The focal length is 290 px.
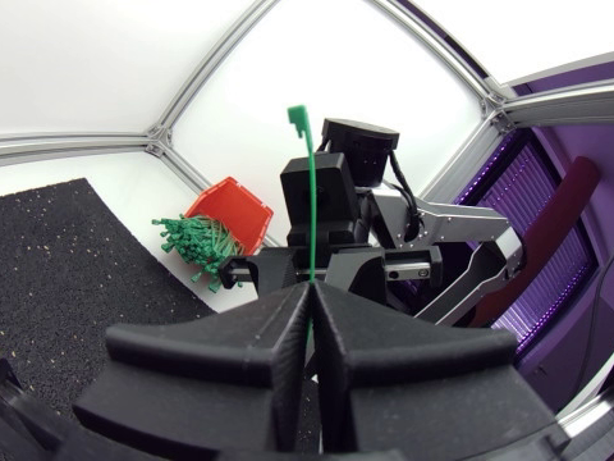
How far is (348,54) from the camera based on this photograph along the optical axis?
0.676 metres

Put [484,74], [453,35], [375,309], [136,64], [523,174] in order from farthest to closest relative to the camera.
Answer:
1. [523,174]
2. [484,74]
3. [453,35]
4. [136,64]
5. [375,309]

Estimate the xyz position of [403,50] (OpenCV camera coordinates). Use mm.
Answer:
(269, -493, 659)

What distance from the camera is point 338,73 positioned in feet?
2.277

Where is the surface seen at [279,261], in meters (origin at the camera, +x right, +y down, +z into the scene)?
(-0.018, 0.020, 0.184)

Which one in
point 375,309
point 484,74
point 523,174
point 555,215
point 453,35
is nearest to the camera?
point 375,309

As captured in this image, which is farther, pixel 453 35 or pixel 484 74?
pixel 484 74

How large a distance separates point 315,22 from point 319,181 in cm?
71.4

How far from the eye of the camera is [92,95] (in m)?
0.429

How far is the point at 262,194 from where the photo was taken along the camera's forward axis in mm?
799

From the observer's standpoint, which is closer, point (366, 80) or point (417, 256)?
point (417, 256)

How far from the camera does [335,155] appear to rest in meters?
0.194

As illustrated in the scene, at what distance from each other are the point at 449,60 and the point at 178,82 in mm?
759

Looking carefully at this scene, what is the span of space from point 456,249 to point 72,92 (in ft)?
6.800

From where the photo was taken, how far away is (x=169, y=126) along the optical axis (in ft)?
2.432

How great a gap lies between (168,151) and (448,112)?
81.2cm

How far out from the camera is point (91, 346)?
0.241 m

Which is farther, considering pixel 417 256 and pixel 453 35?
pixel 453 35

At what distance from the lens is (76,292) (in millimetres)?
272

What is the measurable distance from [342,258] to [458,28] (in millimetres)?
719

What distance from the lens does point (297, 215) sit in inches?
8.13

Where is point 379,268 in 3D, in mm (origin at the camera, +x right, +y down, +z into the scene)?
(45, 24, 175)

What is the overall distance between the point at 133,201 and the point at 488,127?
35.85 inches
